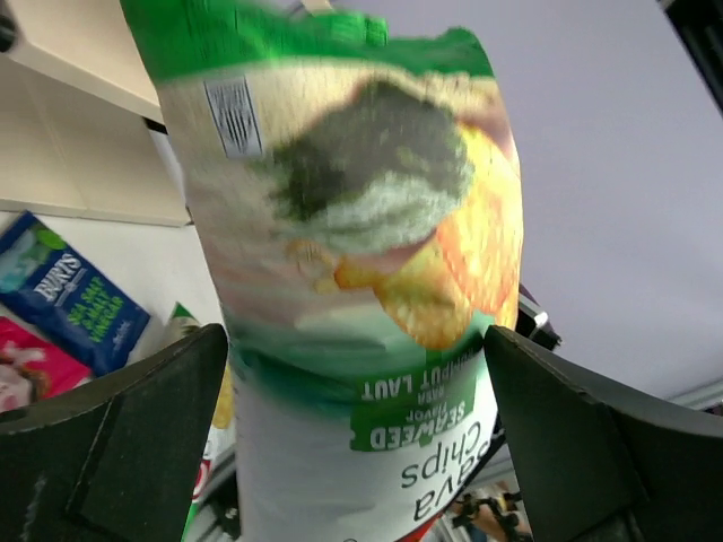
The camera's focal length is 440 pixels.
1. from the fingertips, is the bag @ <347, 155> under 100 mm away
Yep.
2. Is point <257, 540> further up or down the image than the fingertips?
Down.
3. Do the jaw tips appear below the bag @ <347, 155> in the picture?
Yep.
